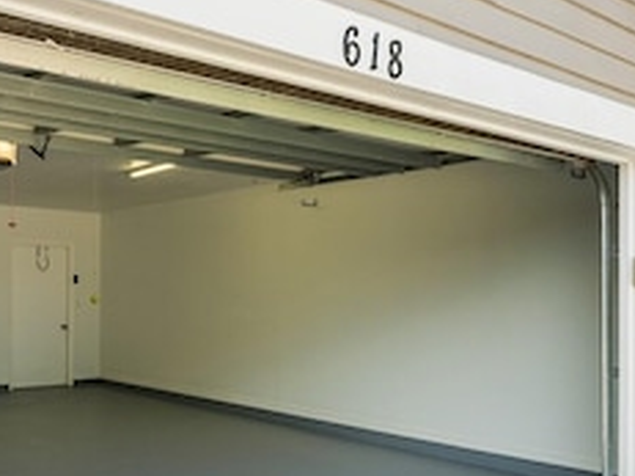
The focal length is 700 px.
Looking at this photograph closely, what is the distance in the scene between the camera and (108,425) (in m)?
6.71

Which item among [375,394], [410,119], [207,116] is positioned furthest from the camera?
[375,394]

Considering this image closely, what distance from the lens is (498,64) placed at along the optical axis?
3265 mm

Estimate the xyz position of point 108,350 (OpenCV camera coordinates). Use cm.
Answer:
(-295, 159, 940)

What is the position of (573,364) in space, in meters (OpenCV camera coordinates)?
(1.68, 0.93, 5.59)

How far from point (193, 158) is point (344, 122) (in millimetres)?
2751

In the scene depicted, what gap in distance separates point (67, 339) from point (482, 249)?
570cm

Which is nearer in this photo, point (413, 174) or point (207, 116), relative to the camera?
point (207, 116)

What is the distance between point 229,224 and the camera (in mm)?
7956

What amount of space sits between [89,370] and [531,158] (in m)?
6.98

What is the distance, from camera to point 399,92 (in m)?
2.84

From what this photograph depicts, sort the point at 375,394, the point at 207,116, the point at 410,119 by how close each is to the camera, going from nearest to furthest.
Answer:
1. the point at 410,119
2. the point at 207,116
3. the point at 375,394

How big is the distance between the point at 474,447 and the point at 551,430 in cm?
62

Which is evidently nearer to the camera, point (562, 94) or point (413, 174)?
point (562, 94)

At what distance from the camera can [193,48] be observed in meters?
2.14

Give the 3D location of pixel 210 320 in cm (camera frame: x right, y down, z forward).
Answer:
(-128, 96, 805)

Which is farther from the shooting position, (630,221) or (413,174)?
(413,174)

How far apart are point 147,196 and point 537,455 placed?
4903 mm

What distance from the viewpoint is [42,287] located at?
8.87 metres

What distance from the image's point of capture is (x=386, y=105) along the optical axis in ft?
9.78

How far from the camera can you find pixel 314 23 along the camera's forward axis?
7.93ft

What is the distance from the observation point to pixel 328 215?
708 centimetres

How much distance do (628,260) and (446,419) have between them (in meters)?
2.32
